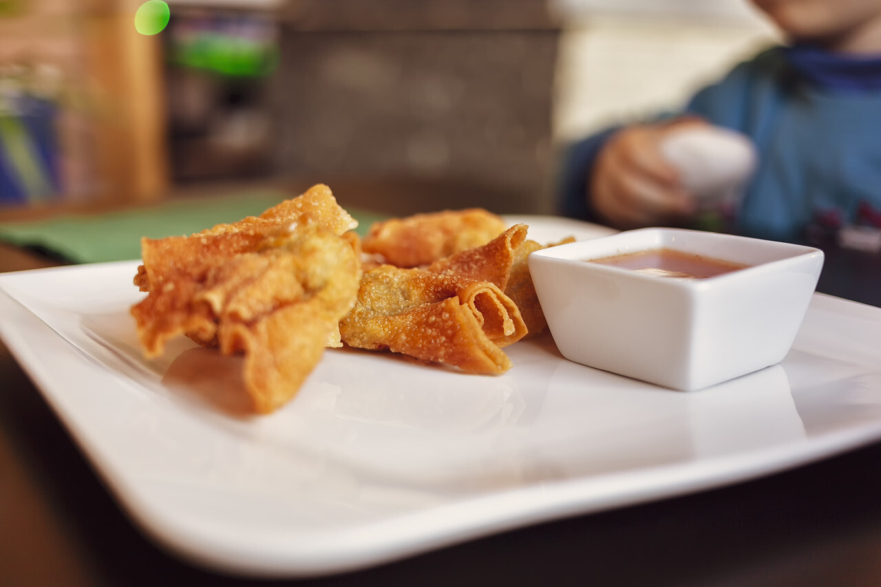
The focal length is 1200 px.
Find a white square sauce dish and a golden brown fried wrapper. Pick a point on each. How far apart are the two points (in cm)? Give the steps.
White square sauce dish: pixel (676, 302), depth ≈ 36.1 cm
Golden brown fried wrapper: pixel (255, 292), depth ≈ 34.3 cm
Difference across the image ≈ 12.4 cm
Depth difference = 36.1 − 34.3 = 1.8 cm
Distance = √(difference across the image² + depth difference²) = √(12.4² + 1.8²) = 12.5 cm
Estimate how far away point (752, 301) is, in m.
0.371
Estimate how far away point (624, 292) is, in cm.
37.6
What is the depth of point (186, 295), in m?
0.349
